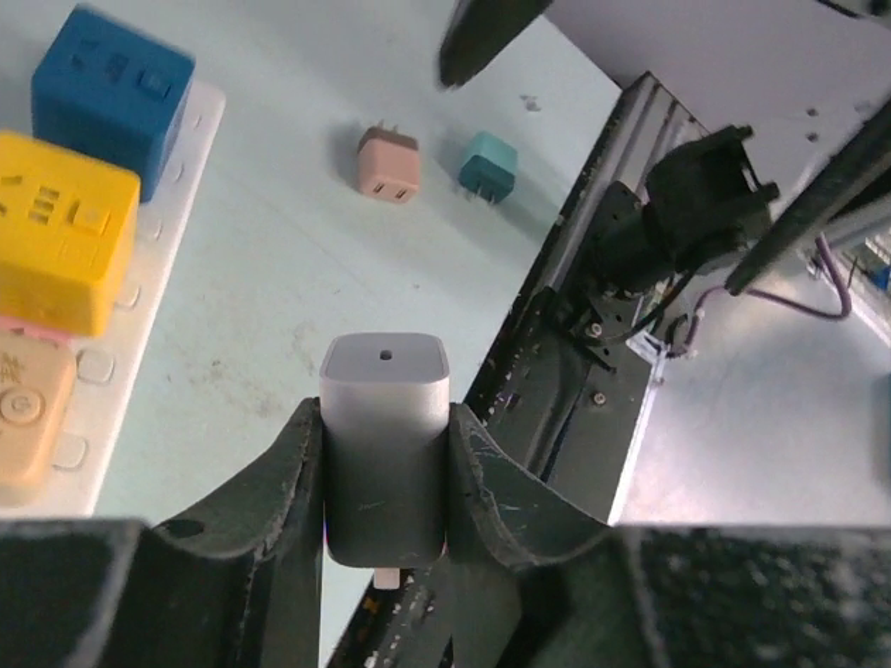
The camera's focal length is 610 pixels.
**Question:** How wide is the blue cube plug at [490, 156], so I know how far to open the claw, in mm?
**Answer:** 45

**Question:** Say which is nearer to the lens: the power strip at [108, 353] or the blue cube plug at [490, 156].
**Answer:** power strip

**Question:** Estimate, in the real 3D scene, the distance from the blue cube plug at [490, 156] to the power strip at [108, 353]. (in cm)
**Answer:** 32.8

